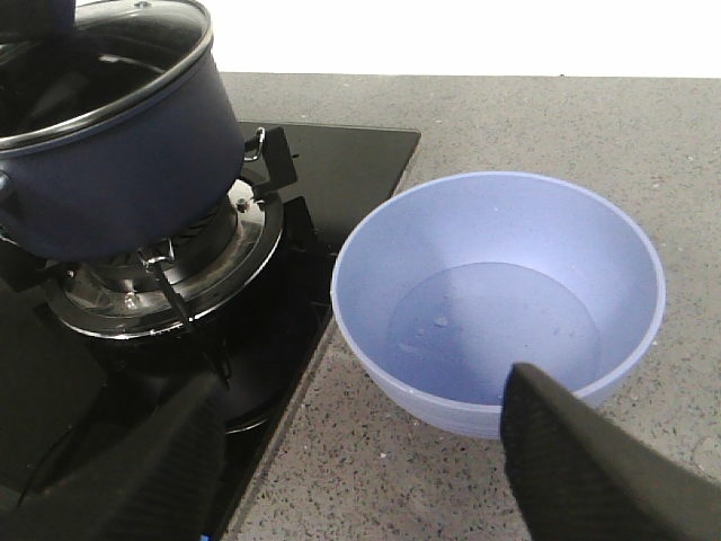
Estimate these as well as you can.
Fingertips: closer than 30 centimetres to the pot near <121, 138>? (Y/N)

Y

